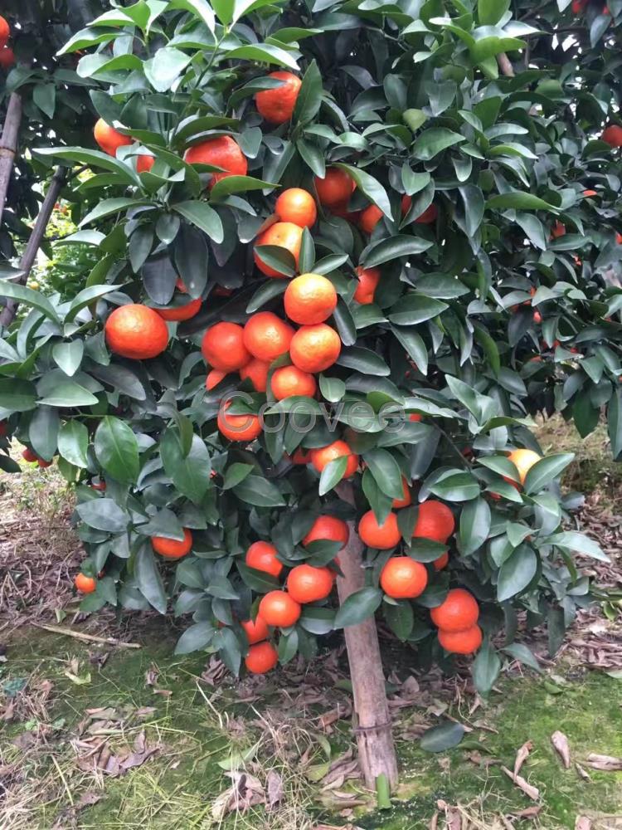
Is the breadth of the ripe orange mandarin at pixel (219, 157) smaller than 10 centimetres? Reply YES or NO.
YES
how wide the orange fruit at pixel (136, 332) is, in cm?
around 6.6 centimetres
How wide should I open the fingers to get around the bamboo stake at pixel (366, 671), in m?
around 0.042 metres
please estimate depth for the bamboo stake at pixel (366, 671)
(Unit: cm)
around 120.4 centimetres
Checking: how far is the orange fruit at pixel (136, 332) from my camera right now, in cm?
around 87.5 centimetres
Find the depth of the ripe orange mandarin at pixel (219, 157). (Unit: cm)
around 84.7 centimetres
